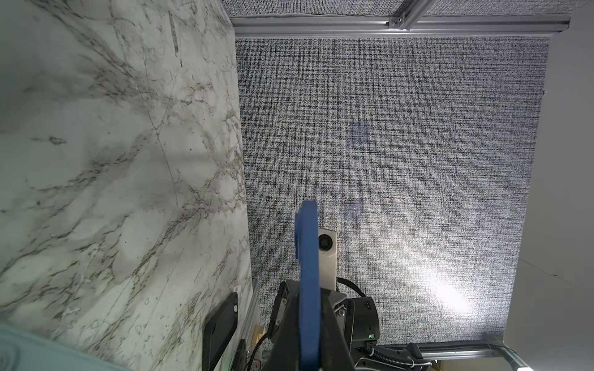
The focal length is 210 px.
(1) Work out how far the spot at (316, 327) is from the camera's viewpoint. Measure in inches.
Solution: 2.8
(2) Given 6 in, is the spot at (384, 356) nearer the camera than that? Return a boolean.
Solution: false
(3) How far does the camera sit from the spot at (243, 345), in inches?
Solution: 19.4
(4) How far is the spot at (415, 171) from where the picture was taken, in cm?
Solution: 67.5
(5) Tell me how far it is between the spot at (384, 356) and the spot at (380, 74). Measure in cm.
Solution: 66.3
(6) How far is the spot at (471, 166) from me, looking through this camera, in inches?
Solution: 26.7
